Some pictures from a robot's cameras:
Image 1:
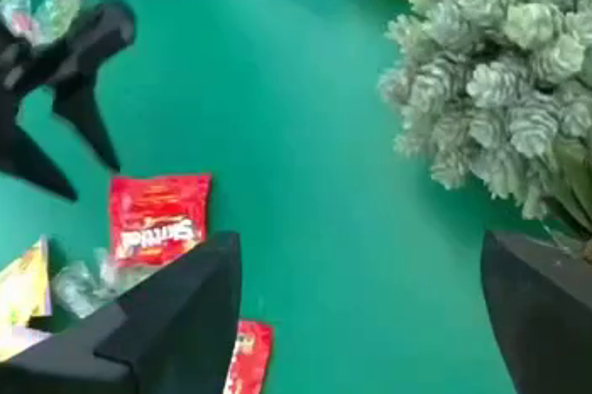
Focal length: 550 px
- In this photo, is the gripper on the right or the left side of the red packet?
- Right
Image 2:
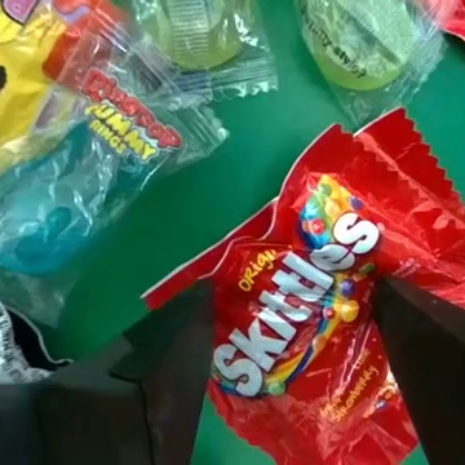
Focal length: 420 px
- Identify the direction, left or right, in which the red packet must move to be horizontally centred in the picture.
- Left
